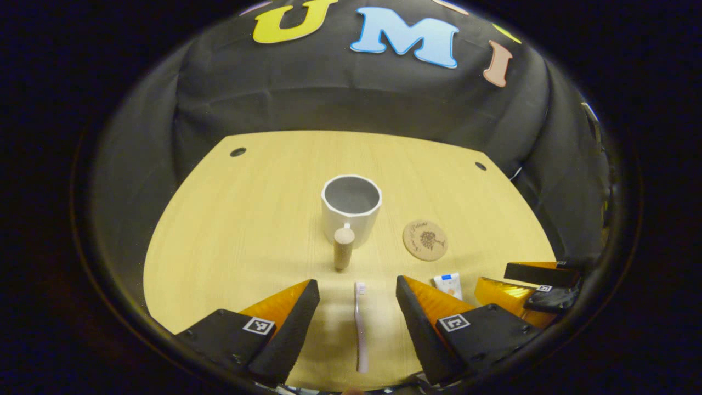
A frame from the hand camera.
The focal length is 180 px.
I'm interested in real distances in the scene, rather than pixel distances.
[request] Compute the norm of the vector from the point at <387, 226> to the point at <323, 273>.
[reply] 169 mm
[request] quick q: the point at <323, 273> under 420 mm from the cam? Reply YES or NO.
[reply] YES
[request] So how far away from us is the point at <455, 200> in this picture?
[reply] 429 mm
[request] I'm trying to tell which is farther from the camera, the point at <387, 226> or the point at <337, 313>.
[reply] the point at <387, 226>
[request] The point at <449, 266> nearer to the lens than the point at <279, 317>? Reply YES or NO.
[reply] NO
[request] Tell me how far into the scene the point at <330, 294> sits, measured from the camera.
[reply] 237 mm
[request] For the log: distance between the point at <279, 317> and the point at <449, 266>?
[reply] 327 mm
